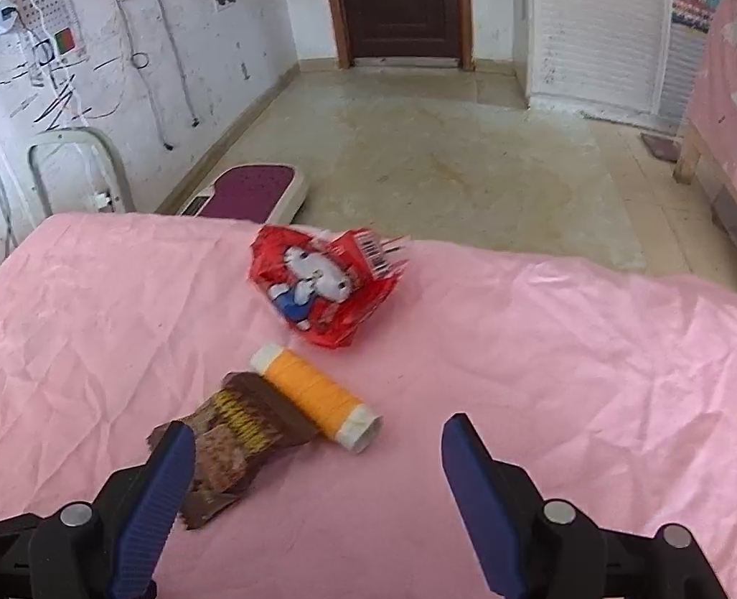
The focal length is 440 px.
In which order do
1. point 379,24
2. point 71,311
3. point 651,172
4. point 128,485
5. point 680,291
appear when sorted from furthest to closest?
point 379,24 > point 651,172 > point 71,311 > point 680,291 > point 128,485

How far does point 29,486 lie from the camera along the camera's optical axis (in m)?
0.14

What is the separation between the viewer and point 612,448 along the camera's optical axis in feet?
0.46

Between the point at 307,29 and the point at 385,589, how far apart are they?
3.08 m

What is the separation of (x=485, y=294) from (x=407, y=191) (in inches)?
57.61

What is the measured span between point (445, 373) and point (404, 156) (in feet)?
5.69

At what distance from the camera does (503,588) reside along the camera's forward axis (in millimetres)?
66

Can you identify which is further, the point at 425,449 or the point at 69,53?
the point at 69,53

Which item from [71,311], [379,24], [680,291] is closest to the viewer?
[680,291]

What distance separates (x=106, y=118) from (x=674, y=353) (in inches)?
60.15

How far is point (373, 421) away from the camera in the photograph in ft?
0.49

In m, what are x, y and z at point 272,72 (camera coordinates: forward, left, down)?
(2.332, 0.535, -1.355)

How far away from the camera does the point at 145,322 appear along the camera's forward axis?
0.20 m

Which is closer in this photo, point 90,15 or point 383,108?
point 90,15

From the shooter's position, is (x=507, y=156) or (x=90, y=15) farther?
(x=507, y=156)

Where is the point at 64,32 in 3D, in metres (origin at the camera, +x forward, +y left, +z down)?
(0.895, 0.863, -0.816)

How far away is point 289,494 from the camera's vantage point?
14.2 cm

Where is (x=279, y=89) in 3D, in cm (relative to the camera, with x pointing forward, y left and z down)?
(243.5, 51.0, -128.7)

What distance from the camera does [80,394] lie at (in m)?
0.17

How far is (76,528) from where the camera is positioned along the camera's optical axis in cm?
6.0

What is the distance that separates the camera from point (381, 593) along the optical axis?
0.382 ft

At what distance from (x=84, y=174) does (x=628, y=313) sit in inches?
55.60

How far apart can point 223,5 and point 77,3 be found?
0.97 metres
